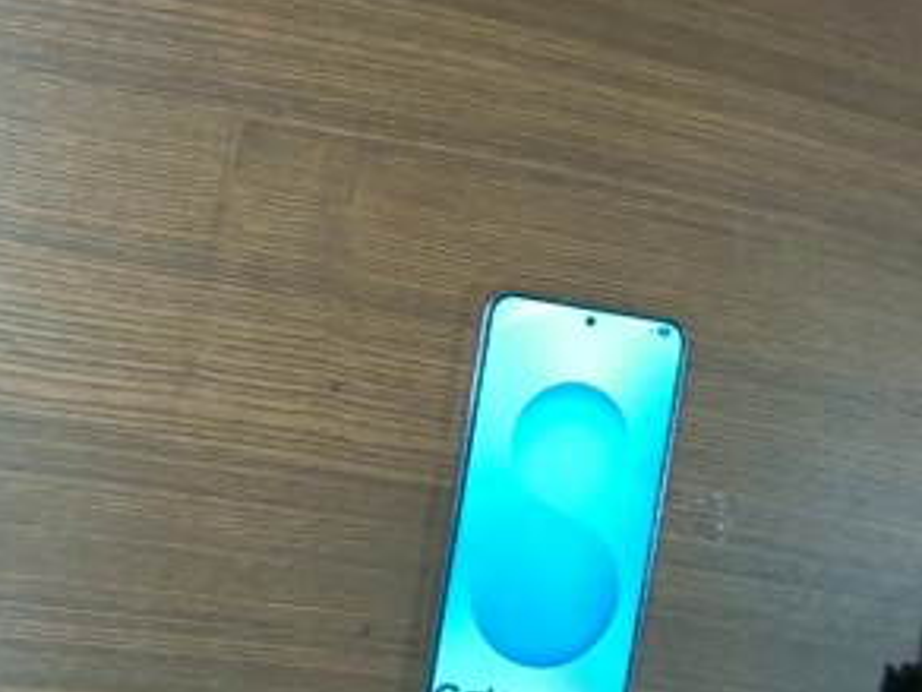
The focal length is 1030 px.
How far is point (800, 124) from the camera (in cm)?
36.2
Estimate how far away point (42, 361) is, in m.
0.313
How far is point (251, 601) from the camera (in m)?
0.328
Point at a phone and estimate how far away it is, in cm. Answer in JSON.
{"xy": [579, 364], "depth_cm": 33.8}
